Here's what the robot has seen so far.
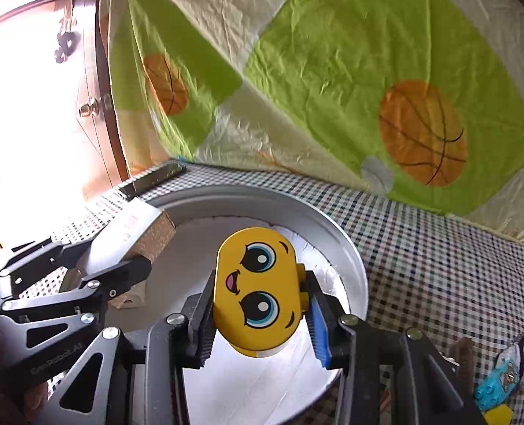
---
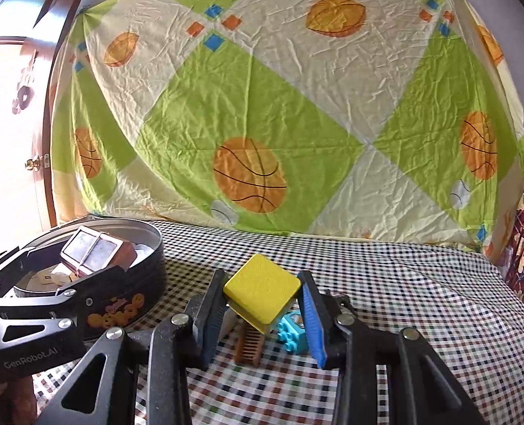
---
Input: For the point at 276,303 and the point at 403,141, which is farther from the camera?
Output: the point at 403,141
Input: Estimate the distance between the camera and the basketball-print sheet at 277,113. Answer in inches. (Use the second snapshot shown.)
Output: 16.1 inches
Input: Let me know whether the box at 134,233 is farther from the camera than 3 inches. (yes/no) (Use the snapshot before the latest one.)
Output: yes
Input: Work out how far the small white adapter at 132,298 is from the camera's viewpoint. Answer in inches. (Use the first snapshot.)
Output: 7.3 inches
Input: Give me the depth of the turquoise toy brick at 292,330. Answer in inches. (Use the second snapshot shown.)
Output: 7.5 inches
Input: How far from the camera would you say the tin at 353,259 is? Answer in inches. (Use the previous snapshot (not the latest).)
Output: 6.6 inches
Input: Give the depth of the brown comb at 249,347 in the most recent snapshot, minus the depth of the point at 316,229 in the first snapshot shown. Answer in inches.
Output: -1.6 inches
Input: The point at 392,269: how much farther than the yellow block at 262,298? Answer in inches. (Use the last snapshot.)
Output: 9.6 inches
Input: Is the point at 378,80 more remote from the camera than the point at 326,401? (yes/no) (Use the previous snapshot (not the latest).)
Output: yes
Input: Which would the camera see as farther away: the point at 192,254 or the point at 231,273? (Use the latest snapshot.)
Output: the point at 192,254
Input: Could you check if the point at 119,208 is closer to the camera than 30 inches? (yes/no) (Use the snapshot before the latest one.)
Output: yes
